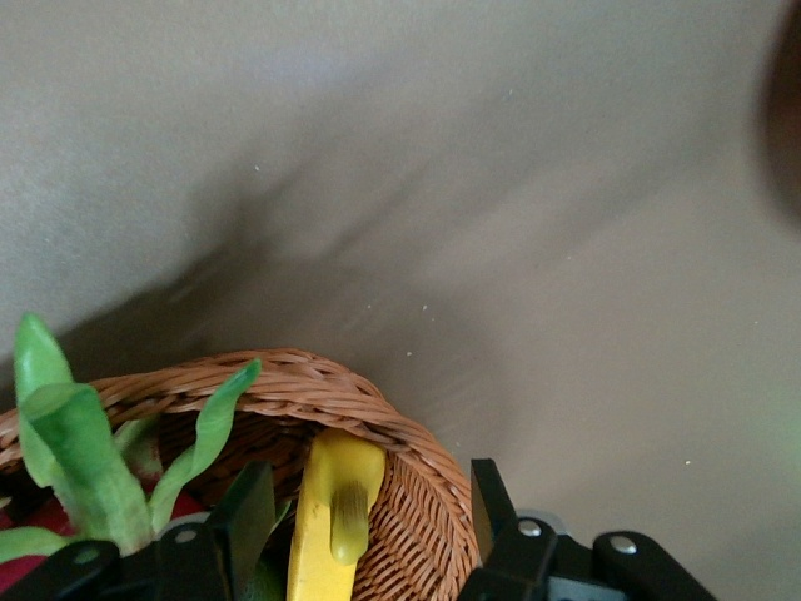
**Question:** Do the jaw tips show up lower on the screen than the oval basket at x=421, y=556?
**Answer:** no

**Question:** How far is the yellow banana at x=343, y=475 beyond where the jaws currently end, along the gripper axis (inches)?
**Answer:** about 1.2in

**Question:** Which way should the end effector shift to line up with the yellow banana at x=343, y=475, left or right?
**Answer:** left

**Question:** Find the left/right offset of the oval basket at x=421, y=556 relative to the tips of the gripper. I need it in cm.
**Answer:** 2.2cm to the right

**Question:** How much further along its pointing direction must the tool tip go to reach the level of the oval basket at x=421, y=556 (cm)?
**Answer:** about 10.4cm

